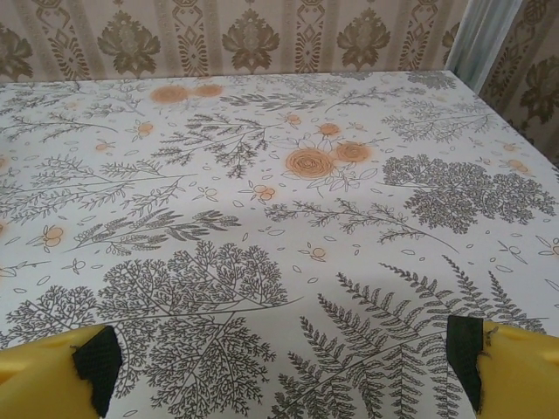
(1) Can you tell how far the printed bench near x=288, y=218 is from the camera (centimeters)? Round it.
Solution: 24
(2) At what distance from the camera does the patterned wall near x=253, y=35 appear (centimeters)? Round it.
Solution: 40
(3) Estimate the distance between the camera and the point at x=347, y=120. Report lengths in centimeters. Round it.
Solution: 33
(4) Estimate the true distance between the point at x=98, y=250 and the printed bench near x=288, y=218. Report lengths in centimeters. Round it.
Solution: 13
